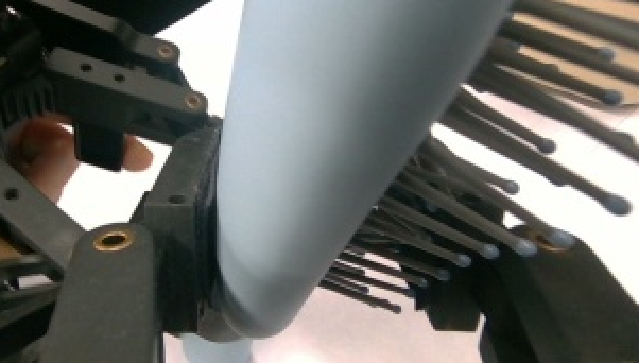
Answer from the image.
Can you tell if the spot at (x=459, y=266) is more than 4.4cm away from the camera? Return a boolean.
true
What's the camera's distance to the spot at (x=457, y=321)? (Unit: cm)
approx. 8.6cm
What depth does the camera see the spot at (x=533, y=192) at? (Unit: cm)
approx. 23.7cm
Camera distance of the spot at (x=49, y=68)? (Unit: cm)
approx. 12.8cm
